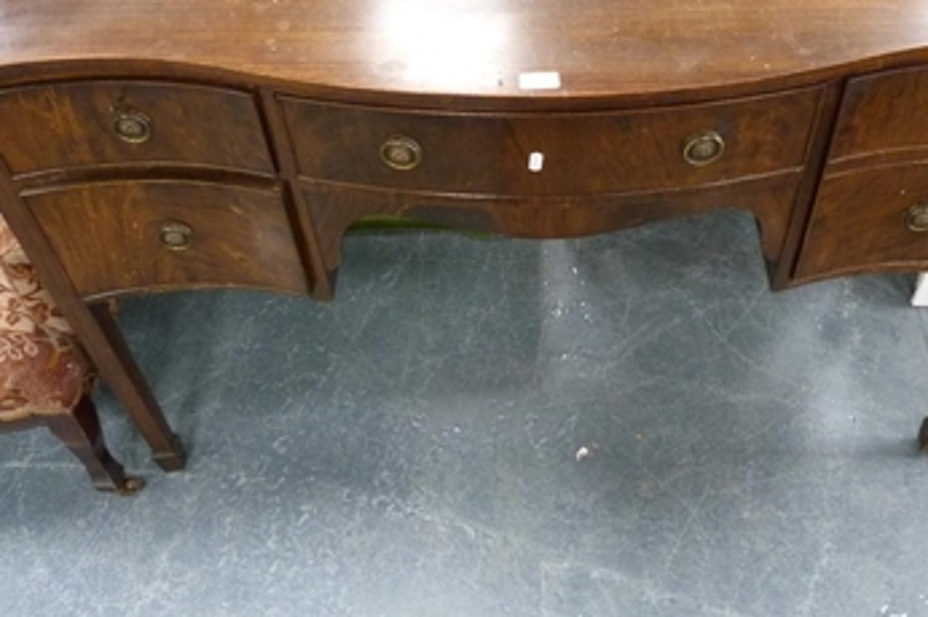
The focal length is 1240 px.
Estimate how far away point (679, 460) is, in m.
1.940
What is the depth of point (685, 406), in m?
2.007
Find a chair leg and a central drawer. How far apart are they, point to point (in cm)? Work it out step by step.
Chair leg: pixel (92, 449), depth ~ 181.8 cm
Central drawer: pixel (551, 146), depth ~ 136.1 cm
Difference in the image plane ~ 79.8 cm
Depth difference = 181.8 - 136.1 = 45.7 cm
Distance = sqrt(difference in the image plane**2 + depth difference**2) = sqrt(79.8**2 + 45.7**2) = 92.0 cm
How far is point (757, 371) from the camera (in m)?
2.050
